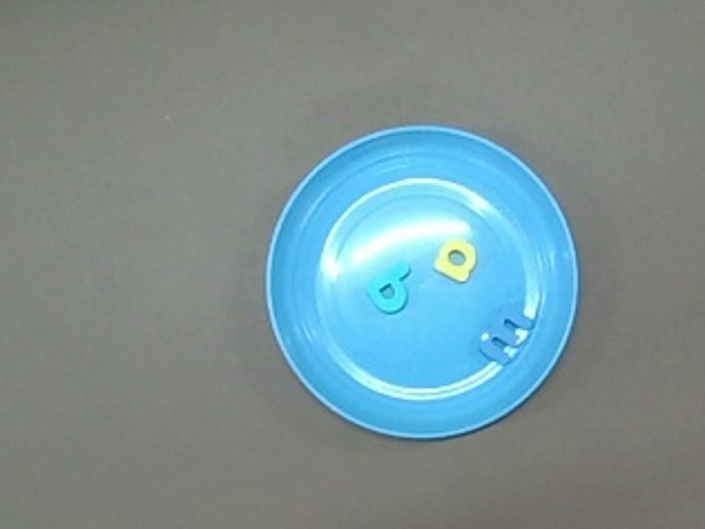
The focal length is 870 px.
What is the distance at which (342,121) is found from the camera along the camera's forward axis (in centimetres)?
58.6

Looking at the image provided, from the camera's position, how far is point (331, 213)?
57.1 cm

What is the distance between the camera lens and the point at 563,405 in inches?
22.14

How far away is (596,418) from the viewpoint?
56.0 cm

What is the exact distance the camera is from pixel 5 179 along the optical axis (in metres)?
0.597

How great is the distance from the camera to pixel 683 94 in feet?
1.883

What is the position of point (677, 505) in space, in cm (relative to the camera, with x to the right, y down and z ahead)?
(21.9, 16.2, 55.2)

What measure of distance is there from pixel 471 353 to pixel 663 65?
23.0 cm

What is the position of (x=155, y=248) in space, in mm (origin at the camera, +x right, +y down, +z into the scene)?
(-128, -9, 587)

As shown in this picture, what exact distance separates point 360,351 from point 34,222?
23.0 centimetres

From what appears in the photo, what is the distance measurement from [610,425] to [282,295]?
233 millimetres

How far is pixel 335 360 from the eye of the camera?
56.2 centimetres

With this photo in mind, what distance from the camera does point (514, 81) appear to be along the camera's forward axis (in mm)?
581

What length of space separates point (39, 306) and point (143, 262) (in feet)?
0.247

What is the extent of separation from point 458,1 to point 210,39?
0.164 meters

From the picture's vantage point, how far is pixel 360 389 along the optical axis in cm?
55.9

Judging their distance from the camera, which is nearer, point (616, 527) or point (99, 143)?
point (616, 527)

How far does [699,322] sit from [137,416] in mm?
380

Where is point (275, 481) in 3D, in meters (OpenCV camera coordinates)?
(-0.051, 0.144, 0.571)

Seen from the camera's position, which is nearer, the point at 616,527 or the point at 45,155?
the point at 616,527
